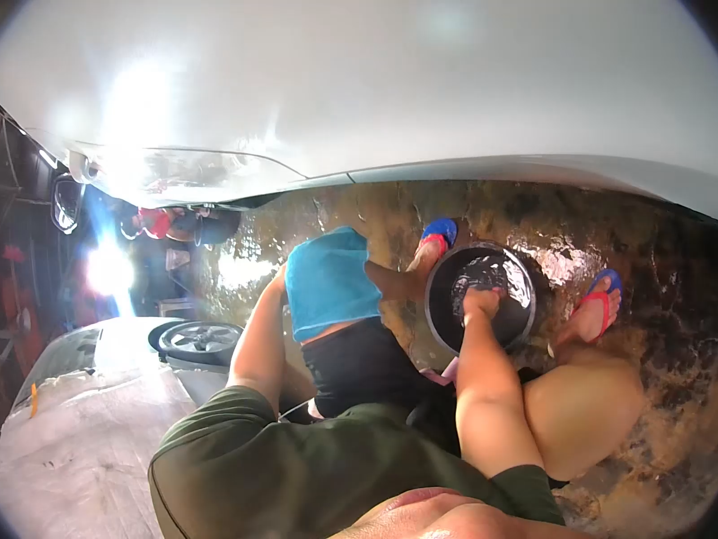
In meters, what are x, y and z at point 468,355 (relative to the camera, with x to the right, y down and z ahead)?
(0.179, 0.139, 0.412)

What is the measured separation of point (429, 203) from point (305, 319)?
1.942ft

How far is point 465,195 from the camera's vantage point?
786 millimetres

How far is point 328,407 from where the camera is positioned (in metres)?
0.509

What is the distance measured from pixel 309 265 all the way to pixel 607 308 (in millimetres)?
710

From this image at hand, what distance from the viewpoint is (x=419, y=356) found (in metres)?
0.900

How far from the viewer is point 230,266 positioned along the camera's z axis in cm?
197.5

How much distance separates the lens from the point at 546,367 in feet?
2.004

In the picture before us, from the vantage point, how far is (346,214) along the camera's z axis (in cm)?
113.8

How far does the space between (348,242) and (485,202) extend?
44.4cm

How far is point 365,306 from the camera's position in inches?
20.82

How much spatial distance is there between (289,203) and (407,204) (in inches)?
28.95

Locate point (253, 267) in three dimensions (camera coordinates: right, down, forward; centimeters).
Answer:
(-68.4, -1.3, 170.1)

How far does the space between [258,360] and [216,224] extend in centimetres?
189.1

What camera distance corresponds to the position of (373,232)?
1044 millimetres

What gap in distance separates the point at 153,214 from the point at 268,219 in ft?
3.695

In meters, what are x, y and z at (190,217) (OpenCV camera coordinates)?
(-1.387, -0.433, 1.953)

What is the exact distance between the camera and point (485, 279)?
66.9cm
